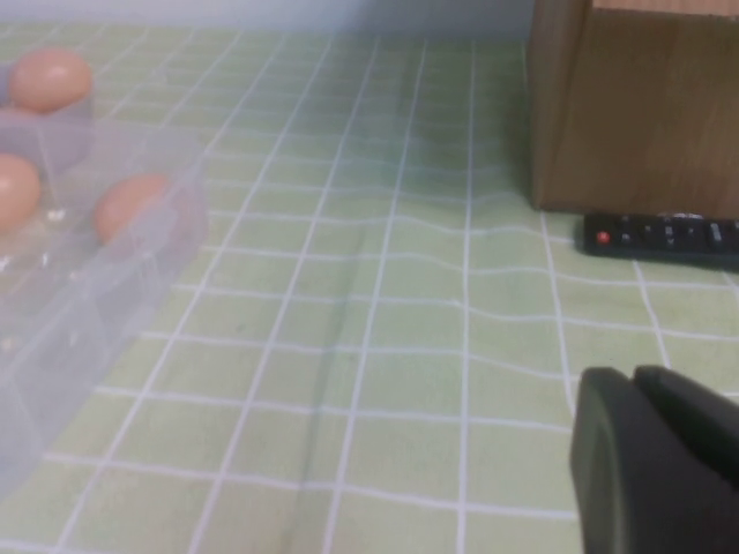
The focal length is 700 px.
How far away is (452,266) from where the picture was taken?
390 millimetres

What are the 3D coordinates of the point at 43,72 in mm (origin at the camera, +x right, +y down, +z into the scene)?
(-211, -142, 469)

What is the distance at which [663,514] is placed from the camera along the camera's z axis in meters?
0.072

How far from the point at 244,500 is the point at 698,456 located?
21.0 cm

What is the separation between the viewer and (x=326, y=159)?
496 mm

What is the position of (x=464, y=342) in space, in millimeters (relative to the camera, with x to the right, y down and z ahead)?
(51, 28, 338)

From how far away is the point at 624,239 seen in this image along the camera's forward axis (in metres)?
0.400

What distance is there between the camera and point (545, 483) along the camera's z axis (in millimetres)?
272

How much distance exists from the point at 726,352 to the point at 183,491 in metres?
0.254

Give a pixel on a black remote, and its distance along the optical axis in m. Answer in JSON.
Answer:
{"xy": [663, 237], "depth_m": 0.401}

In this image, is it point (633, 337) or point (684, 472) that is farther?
point (633, 337)

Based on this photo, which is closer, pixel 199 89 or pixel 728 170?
pixel 728 170

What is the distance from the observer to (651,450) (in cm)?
8.6

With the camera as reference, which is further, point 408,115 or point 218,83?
point 218,83

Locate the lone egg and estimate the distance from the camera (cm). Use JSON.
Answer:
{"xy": [128, 202], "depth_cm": 36.7}

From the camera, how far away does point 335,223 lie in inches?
16.85

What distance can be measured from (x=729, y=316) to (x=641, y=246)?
62 mm

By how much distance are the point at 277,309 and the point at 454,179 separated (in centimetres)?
17.5

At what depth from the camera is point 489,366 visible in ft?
1.064

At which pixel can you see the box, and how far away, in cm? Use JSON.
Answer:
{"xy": [82, 289], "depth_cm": 27.6}
